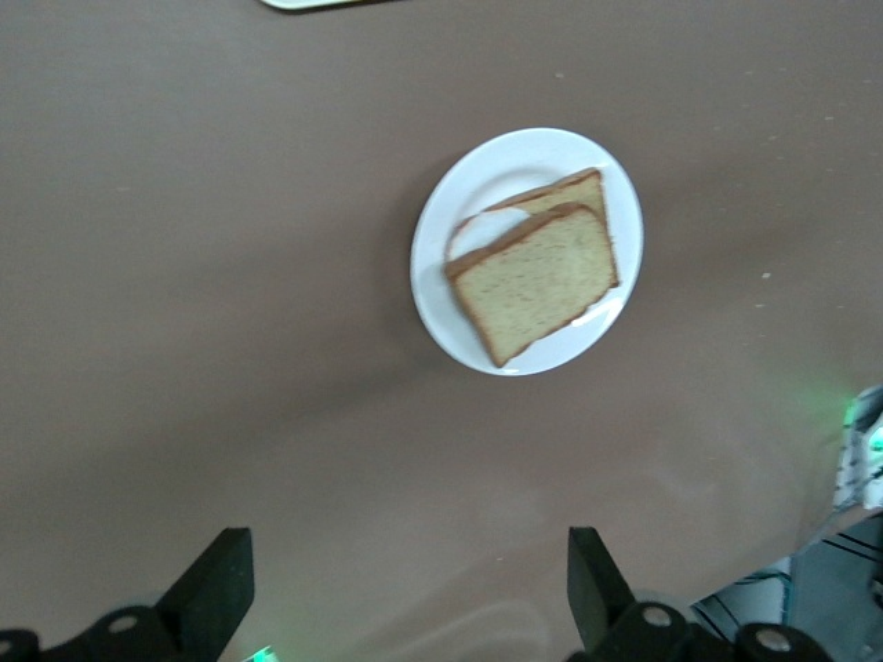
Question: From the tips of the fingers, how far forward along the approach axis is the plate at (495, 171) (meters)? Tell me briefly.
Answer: 0.302 m or so.

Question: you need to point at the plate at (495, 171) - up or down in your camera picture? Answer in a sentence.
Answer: I'd say up.

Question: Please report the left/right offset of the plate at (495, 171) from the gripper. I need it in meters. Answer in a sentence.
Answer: My estimate is 0.052 m to the right.

